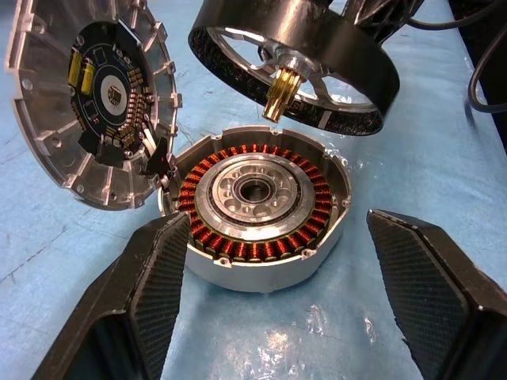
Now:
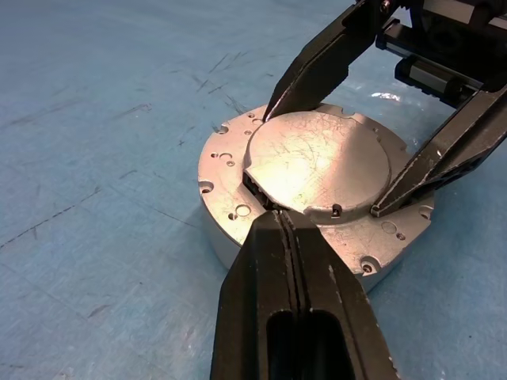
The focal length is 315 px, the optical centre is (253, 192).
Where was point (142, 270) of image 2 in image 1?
hidden
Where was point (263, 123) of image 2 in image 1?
moved
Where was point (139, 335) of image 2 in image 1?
hidden
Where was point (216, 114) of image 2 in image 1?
hidden
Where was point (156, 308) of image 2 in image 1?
hidden
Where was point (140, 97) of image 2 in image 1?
hidden
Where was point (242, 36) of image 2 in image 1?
[180, 57]
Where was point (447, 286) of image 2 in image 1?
[372, 257]
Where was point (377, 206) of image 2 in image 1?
moved
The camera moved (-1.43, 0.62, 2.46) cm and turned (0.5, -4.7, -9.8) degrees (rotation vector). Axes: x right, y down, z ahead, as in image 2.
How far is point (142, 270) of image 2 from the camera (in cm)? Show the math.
In image 1: hidden, so can't triangulate
Depth ~ 13.0 cm
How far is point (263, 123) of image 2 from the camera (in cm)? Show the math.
In image 1: it moved, so can't triangulate
Depth ~ 13.6 cm
